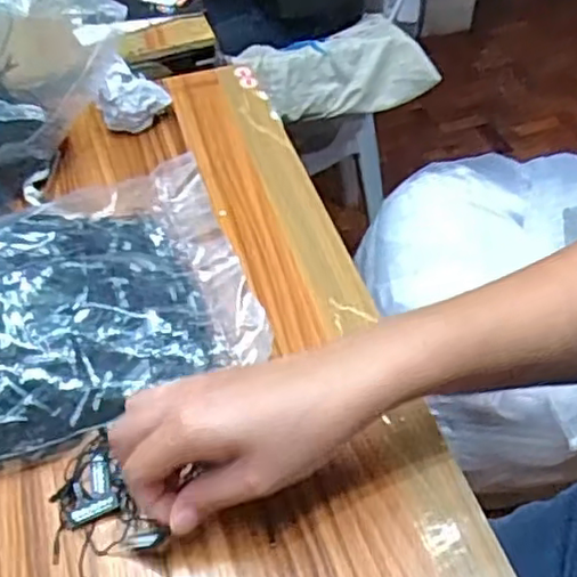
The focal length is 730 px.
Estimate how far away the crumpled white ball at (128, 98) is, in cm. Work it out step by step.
Endpoints: (103, 69), (166, 113)
True size: about 5.9 cm
Apparent size = sqrt((166 - 103)^2 + (113 - 69)^2) = 77 px
Distance from the camera = focal length * true size / apparent size = 730 * 5.9 / 77 = 55.9 cm
